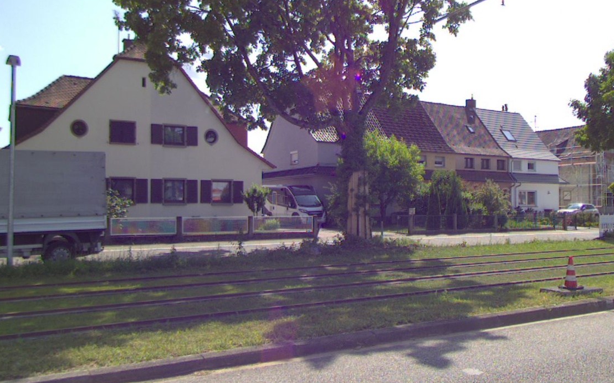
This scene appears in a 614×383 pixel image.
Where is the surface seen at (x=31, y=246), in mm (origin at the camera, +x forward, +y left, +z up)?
(13627, 6741, -1282)

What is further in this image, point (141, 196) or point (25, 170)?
point (141, 196)

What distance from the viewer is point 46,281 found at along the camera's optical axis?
10.7 metres

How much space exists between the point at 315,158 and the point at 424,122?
495 inches

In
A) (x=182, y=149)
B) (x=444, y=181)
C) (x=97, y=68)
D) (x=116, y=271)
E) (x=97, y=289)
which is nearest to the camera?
(x=97, y=289)

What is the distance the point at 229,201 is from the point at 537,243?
17.0 m

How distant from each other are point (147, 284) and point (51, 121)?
18951 mm

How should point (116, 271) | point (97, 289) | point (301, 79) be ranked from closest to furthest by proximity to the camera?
point (97, 289)
point (116, 271)
point (301, 79)

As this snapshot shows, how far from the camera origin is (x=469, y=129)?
47.8 metres

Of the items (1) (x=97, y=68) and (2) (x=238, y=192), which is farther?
(2) (x=238, y=192)

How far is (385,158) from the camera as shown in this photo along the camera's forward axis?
1354 inches

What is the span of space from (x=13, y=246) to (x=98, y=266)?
276 cm

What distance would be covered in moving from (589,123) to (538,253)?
13983 millimetres

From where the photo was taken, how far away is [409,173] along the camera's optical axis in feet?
114

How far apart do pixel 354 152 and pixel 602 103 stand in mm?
15243

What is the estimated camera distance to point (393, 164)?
3467cm

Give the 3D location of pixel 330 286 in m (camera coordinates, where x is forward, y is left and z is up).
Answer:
(9.84, -0.43, -1.65)

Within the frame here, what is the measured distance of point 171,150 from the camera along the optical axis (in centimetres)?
2893

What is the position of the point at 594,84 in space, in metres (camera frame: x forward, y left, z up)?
(26.50, -14.23, 5.06)

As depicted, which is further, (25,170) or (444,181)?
(444,181)

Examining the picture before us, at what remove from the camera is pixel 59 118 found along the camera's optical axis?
26379 mm

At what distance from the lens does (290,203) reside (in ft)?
115

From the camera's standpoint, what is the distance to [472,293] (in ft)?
28.9
